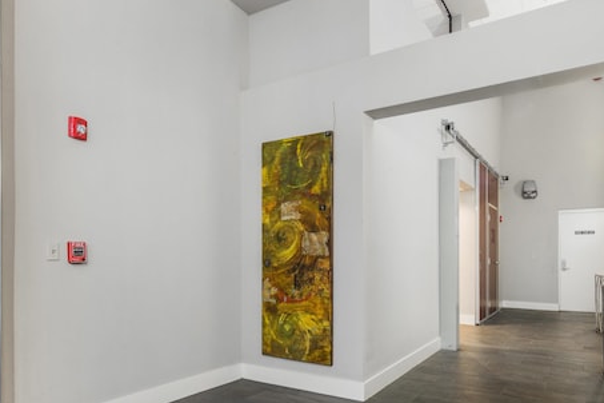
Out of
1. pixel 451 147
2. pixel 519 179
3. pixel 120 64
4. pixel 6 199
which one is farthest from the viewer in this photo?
pixel 519 179

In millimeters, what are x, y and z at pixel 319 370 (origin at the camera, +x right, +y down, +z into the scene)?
(153, 1426, 3797)

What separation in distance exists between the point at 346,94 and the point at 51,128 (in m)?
2.16

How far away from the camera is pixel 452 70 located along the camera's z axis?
3185mm

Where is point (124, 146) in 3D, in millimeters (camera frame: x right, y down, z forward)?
(-1313, -410, 3476)

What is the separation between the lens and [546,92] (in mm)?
9117

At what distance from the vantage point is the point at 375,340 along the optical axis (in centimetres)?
381

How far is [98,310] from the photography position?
322 centimetres

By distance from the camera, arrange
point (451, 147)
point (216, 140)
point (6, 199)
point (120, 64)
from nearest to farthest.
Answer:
1. point (6, 199)
2. point (120, 64)
3. point (216, 140)
4. point (451, 147)

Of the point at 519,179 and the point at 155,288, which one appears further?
the point at 519,179

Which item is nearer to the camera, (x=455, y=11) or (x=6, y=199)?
(x=6, y=199)

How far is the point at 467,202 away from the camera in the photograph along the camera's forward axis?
285 inches

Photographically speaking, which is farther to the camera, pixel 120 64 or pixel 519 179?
pixel 519 179

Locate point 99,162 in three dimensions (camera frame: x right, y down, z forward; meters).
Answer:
(-1.42, -0.28, 3.30)

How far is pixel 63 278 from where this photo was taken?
3.04 meters

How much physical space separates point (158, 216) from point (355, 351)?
6.28ft

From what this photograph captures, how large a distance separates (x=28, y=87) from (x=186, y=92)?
1.26 metres

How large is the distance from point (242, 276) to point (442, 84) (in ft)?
8.15

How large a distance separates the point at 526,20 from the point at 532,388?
3011 mm

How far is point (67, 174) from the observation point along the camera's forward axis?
311 cm

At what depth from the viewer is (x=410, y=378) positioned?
4182 mm

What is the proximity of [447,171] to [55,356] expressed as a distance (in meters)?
4.49

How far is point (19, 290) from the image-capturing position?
9.22 feet
